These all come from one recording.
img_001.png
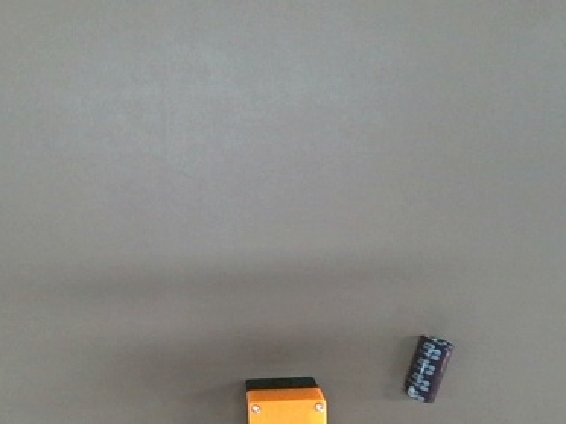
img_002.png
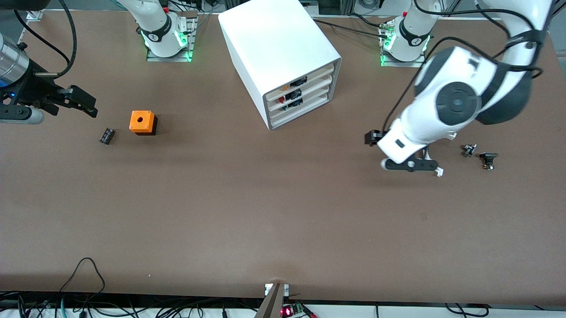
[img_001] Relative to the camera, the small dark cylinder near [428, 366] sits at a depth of 583 millimetres.
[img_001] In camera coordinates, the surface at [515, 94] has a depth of 599 millimetres.
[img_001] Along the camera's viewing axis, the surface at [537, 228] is 611 millimetres out.
